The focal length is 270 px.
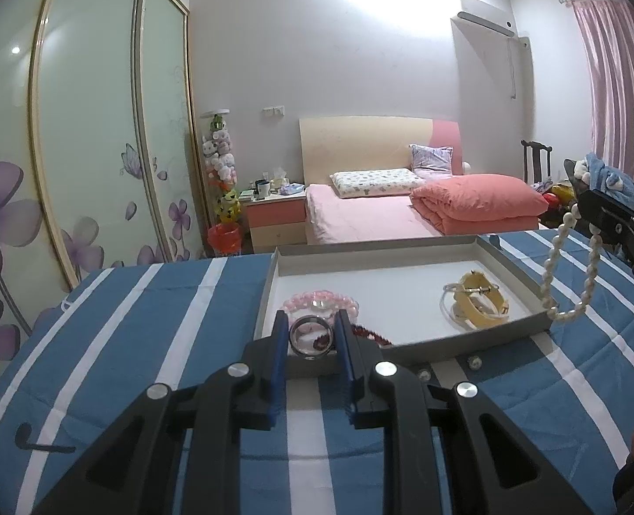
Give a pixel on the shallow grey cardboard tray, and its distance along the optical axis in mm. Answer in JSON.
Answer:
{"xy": [466, 344], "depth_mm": 207}

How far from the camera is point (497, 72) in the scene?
183.2 centimetres

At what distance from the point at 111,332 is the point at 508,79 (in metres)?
3.47

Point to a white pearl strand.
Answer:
(569, 274)

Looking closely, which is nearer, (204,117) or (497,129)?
(204,117)

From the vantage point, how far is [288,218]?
1961 mm

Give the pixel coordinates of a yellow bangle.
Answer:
(482, 300)

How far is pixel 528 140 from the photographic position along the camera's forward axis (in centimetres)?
215.7

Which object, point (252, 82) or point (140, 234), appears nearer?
point (140, 234)

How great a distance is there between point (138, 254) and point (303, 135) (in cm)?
150.6

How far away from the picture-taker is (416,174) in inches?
79.06

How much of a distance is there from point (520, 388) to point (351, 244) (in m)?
0.29

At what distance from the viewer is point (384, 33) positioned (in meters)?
1.69

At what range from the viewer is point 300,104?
6.356ft

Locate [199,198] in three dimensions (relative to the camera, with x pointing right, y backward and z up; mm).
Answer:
(-978, -2052, 490)

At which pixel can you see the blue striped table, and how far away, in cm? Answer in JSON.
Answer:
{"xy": [138, 318], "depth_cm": 29.7}

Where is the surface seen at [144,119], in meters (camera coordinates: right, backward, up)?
(-0.929, -1.091, 0.740)

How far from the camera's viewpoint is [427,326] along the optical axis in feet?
0.86

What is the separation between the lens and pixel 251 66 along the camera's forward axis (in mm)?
1747

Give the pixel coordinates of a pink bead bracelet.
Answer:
[320,298]

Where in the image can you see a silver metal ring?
(312, 338)

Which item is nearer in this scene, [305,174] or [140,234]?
[140,234]

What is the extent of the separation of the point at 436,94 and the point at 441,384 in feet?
8.43
